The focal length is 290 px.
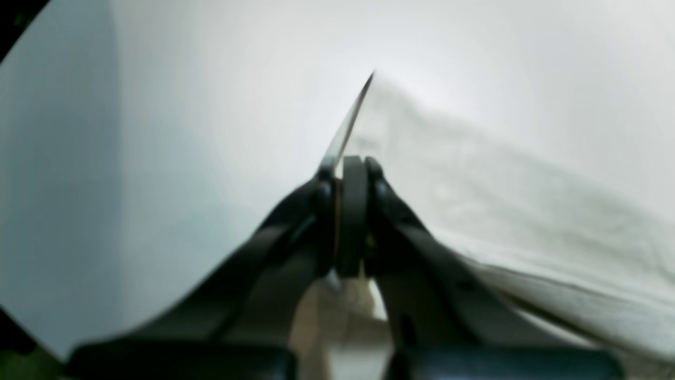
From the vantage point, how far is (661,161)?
0.20 m

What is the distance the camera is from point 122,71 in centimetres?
17.3

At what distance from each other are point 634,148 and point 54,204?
0.36 metres

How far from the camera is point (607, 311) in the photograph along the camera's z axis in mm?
162

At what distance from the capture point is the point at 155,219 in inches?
6.00

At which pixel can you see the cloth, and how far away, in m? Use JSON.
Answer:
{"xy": [501, 201], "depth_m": 0.176}

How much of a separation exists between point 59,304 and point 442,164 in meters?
0.22

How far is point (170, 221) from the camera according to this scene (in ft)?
0.50

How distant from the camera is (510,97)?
197 millimetres

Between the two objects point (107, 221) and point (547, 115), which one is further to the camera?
point (547, 115)

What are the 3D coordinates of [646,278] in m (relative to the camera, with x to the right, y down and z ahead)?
(0.185, 0.052, 0.171)

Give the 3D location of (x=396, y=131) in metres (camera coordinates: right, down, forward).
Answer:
(0.034, -0.039, 0.181)

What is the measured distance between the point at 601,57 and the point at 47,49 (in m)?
0.38

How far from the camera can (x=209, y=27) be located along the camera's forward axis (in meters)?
0.19

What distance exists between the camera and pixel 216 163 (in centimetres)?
16.4

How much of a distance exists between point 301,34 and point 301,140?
0.255ft
